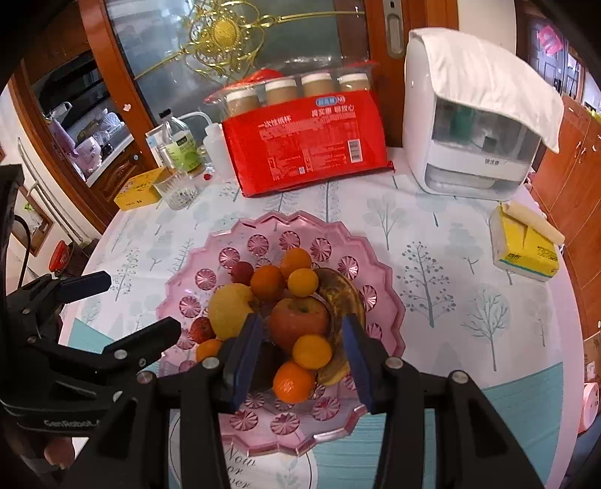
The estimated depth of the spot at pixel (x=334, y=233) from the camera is 10.5 inches.
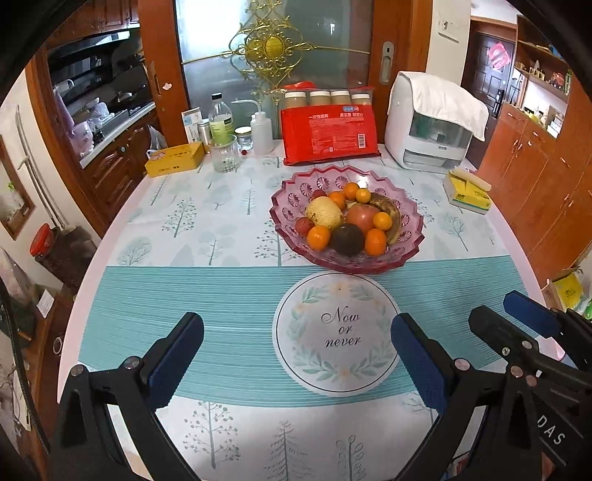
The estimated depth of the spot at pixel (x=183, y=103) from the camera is 22.8 inches.
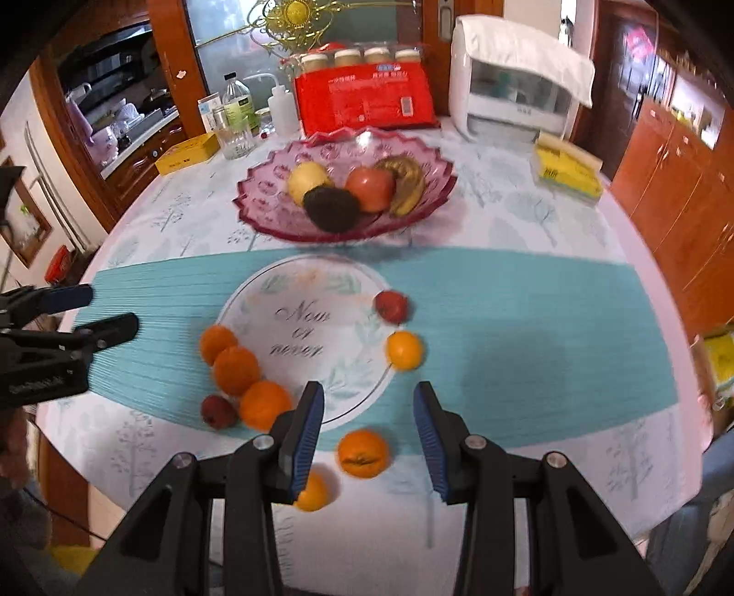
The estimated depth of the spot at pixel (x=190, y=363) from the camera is 10.2 inches.
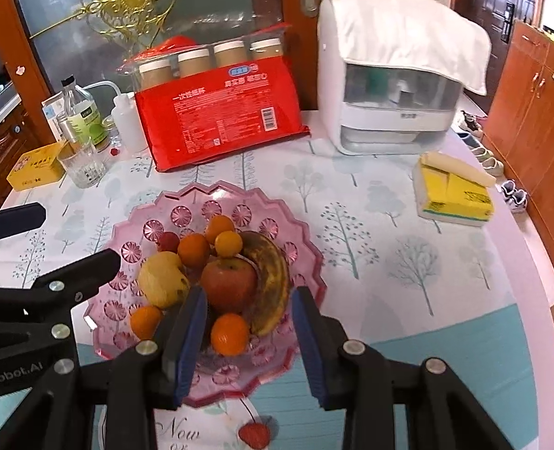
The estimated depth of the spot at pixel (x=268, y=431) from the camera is 9.0 inches.
